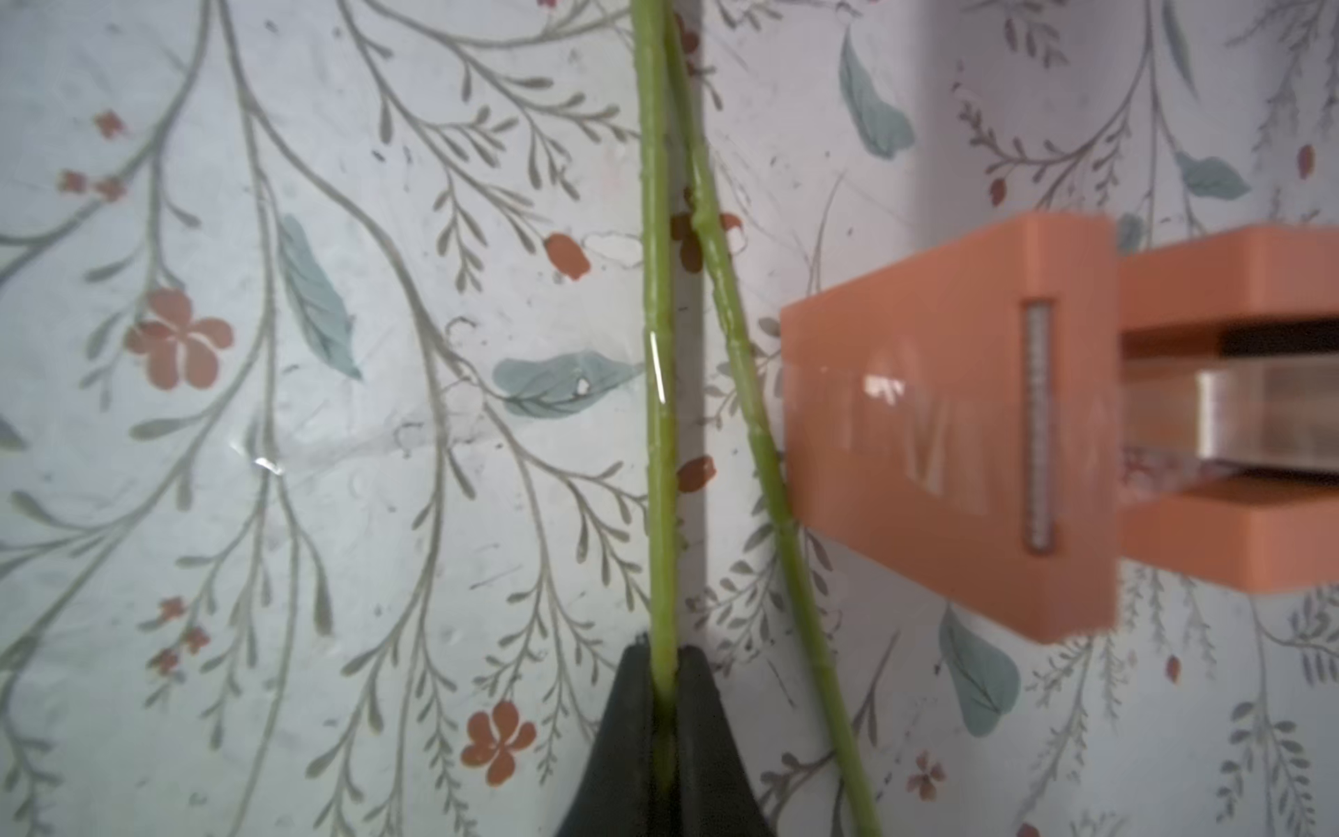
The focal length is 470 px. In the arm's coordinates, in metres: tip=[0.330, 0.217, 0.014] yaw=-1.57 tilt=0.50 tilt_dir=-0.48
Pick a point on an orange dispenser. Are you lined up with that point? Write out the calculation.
Orange dispenser: pixel (955, 361)
Going straight down, the gripper lands at: (662, 663)
Error right in the picture ≈ 0.025 m
Error up in the picture ≈ 0.058 m
Picture right, in the arm's axes = (cos(yaw), sin(yaw)) = (cos(-1.57), sin(-1.57)) = (0.001, -1.000)
Picture up, in the arm's axes = (-sin(yaw), cos(yaw)) = (1.000, 0.001)
Move = error right · picture right + error up · picture up = 0.025 · (0.001, -1.000) + 0.058 · (1.000, 0.001) = (0.058, -0.025) m
Target = tip + move = (0.330, 0.217) + (0.058, -0.025) = (0.388, 0.192) m
Distance to move = √(0.058² + (-0.025)²) = 0.063 m
Lined up (within 0.02 m)? 0.063 ≥ 0.02, so no
